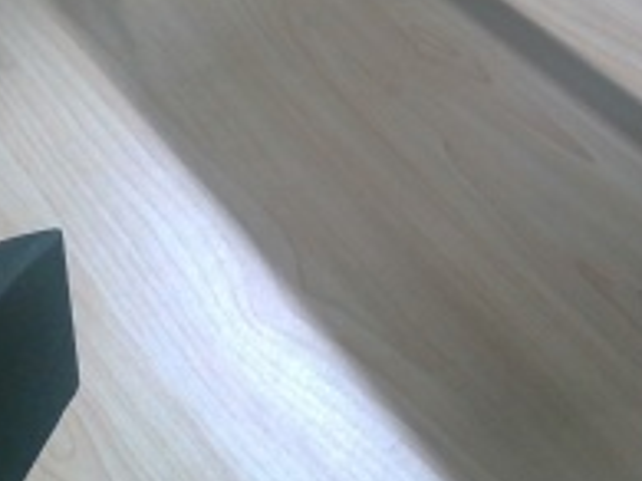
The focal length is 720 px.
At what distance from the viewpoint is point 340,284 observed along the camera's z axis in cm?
31.0

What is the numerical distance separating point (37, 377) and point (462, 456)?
215 millimetres

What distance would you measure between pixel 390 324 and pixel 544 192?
0.331 feet

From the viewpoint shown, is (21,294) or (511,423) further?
(511,423)

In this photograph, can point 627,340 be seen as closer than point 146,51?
Yes

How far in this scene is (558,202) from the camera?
0.331 meters

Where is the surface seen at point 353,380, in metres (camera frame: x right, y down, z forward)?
(0.013, 0.055, 0.288)

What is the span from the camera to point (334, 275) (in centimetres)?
31.3

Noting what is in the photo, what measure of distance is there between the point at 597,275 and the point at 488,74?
0.126 m

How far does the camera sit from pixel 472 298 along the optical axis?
0.305m

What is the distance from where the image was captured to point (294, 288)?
30.9 centimetres

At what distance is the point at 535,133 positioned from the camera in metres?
0.353

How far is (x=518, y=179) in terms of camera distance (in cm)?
33.8

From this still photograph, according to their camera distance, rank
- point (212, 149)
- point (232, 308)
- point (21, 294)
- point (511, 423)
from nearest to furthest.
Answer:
point (21, 294), point (511, 423), point (232, 308), point (212, 149)

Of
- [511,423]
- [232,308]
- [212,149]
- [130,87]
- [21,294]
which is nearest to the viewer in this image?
[21,294]

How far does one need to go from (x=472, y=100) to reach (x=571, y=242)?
9.2cm

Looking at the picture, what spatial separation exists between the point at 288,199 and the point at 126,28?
15.1 centimetres

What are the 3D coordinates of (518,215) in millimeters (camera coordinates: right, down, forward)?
(91, -11, 327)

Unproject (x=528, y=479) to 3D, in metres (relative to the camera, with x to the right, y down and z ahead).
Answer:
(0.077, 0.088, 0.267)

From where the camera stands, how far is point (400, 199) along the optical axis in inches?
13.12

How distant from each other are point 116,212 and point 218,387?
100 mm

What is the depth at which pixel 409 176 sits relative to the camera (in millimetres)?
340

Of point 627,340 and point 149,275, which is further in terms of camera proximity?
point 149,275
